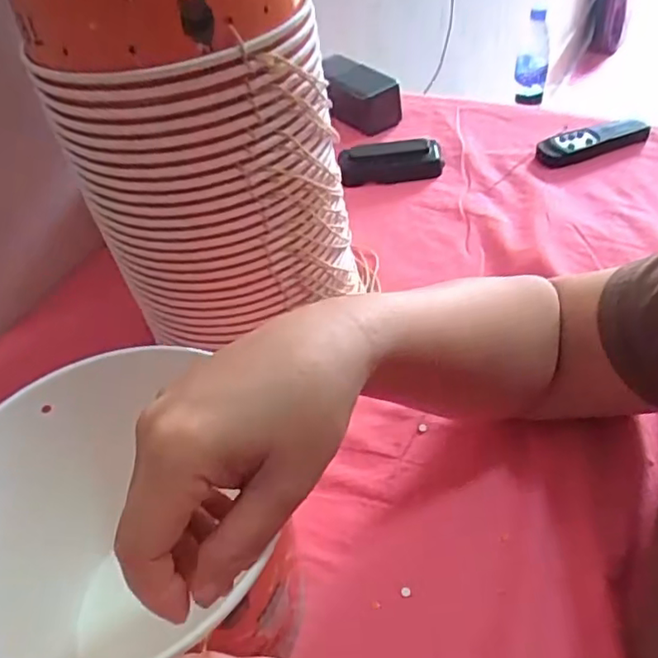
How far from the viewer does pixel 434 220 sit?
578 millimetres

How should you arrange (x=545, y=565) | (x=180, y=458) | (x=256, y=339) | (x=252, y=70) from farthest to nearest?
(x=545, y=565) > (x=252, y=70) > (x=256, y=339) > (x=180, y=458)

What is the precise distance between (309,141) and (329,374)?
0.594 ft

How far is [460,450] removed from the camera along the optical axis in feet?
1.303

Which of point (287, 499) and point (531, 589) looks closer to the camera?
point (287, 499)

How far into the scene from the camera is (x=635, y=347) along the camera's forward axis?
1.035ft

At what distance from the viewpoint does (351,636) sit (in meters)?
0.329

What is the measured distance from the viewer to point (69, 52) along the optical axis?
0.950 ft

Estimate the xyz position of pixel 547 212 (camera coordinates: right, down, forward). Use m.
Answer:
(0.200, -0.106, 0.552)

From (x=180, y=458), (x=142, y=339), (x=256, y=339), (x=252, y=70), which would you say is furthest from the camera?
(x=142, y=339)

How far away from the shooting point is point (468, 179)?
62.6cm

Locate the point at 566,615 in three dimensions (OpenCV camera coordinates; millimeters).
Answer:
(125, 151, 315)

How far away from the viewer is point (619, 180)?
0.589 meters

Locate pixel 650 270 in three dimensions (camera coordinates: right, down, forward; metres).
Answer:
(0.173, -0.031, 0.321)

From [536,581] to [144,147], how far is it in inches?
12.31

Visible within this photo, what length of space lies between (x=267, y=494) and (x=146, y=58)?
0.206 metres

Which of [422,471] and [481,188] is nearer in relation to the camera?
[422,471]

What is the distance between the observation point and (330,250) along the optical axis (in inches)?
16.00

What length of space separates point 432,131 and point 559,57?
2236 millimetres

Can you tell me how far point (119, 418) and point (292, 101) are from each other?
202mm

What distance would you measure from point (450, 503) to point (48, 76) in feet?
1.064

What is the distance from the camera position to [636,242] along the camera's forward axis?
51.4 cm

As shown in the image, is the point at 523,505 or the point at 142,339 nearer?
the point at 523,505
